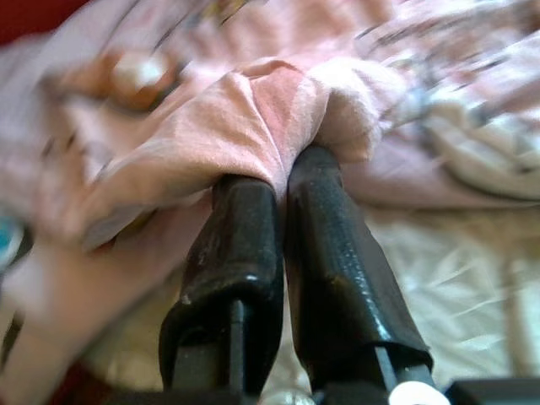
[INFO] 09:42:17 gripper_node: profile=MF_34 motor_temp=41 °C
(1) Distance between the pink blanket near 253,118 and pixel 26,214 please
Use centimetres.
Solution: 31.3 cm
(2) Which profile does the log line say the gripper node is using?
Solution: The log line gives the profile as MF_34.
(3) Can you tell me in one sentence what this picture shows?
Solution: Two shiny black gripper fingers are pinching a bunched-up piece of pale pink printed fabric that lies over a cream-coloured surface.
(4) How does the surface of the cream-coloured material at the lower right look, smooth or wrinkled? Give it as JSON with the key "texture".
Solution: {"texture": "wrinkled"}
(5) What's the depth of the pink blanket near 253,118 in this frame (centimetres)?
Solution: 7.8 cm
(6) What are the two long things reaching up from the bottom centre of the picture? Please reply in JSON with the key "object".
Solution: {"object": "gripper fingers"}
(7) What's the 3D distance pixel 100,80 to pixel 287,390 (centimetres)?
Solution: 29.5 cm
